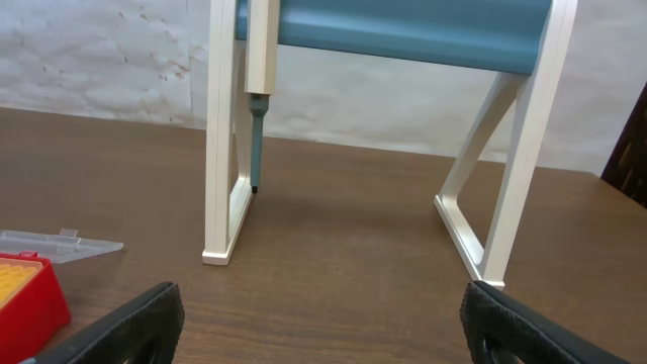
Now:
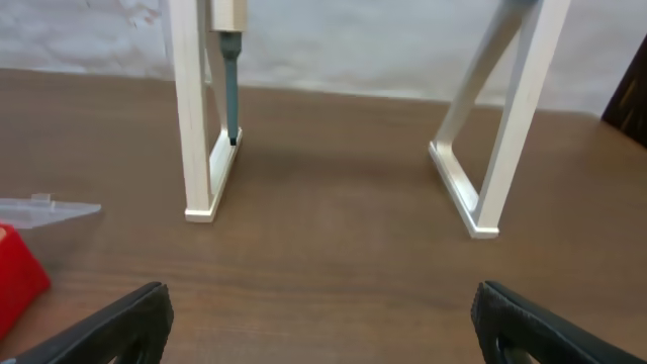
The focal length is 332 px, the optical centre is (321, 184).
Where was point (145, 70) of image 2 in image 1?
[169, 118]
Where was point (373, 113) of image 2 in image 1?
[381, 165]
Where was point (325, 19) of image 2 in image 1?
[338, 79]
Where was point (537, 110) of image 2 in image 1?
[537, 169]
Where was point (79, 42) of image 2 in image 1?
[113, 92]
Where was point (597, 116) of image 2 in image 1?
[597, 176]
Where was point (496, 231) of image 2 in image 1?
[502, 284]
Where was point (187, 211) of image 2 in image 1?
[204, 253]
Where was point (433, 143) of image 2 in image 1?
[438, 196]
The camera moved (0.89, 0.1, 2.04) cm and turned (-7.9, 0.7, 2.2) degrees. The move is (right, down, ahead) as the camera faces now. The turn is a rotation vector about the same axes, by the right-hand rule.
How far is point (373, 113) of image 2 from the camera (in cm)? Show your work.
Match in image 1: (381, 165)
Lens distortion: small
With the camera's turn undone = (381, 165) rotated by (7.9, -0.7, -2.2) degrees = (376, 116)
Disparity in x = 376 - 373 = 3 px, too small to triangulate
Estimated depth ≈ 54.2 cm
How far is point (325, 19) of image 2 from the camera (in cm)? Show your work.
Match in image 1: (338, 79)
Lens distortion: small
With the camera's turn undone = (338, 79) rotated by (7.9, -0.7, -2.2) degrees = (330, 26)
Disparity in y = 26 - 19 = 7 px, too small to triangulate
Estimated depth ≈ 53.4 cm
